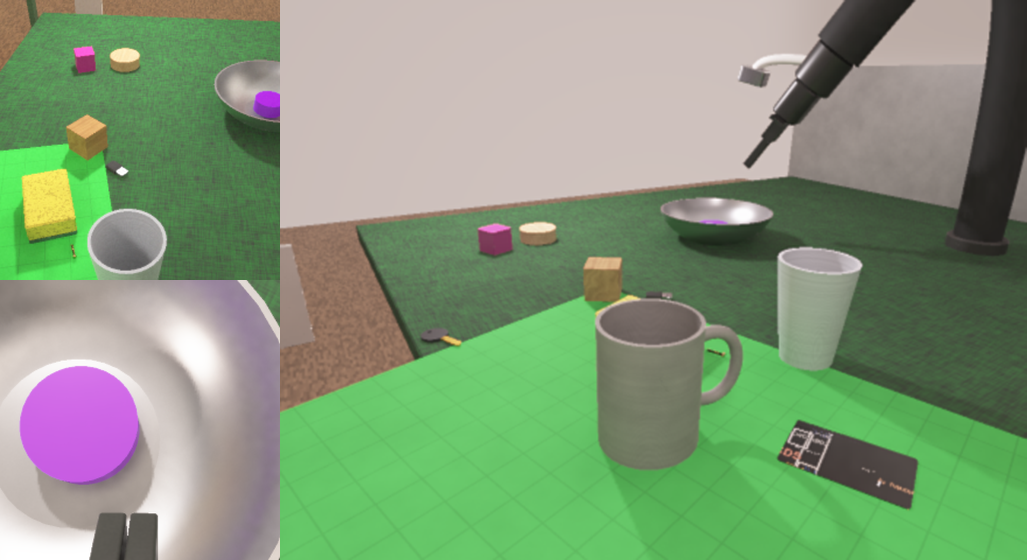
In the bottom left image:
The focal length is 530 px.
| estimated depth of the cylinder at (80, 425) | 22.2 centimeters |
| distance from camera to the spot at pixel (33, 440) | 22.1 centimeters |
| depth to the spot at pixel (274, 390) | 21.0 centimeters |
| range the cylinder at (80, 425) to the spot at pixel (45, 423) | 1.4 centimeters |
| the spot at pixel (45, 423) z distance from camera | 22.2 centimeters |
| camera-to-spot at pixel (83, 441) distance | 22.1 centimeters |
